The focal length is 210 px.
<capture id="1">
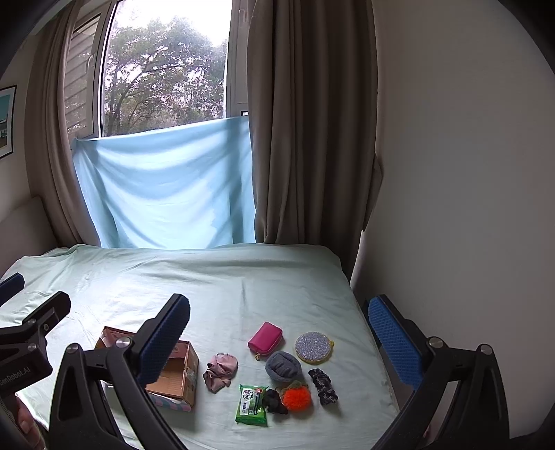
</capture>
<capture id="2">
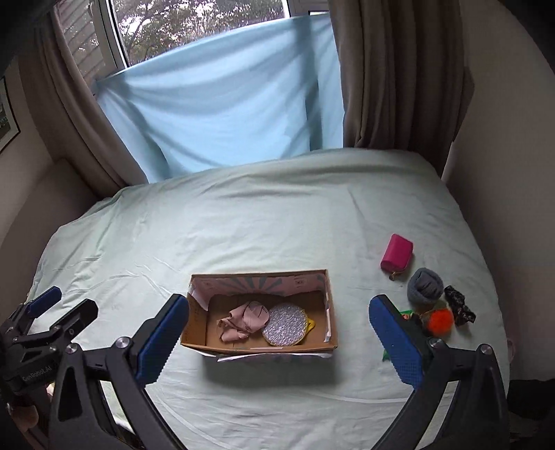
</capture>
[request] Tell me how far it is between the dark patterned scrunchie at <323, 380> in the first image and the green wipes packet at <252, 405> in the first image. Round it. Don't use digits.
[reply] seventeen centimetres
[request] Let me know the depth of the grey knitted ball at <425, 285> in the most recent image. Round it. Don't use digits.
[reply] thirty-six centimetres
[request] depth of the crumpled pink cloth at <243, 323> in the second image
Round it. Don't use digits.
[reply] forty-three centimetres
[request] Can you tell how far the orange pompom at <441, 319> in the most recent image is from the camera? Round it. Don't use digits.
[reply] thirty-two centimetres
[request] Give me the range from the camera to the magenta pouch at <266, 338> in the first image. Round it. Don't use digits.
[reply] fifty-two centimetres
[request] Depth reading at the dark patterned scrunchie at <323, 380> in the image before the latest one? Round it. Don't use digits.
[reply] forty centimetres
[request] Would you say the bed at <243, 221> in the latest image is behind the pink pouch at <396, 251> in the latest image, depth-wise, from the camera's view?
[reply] yes
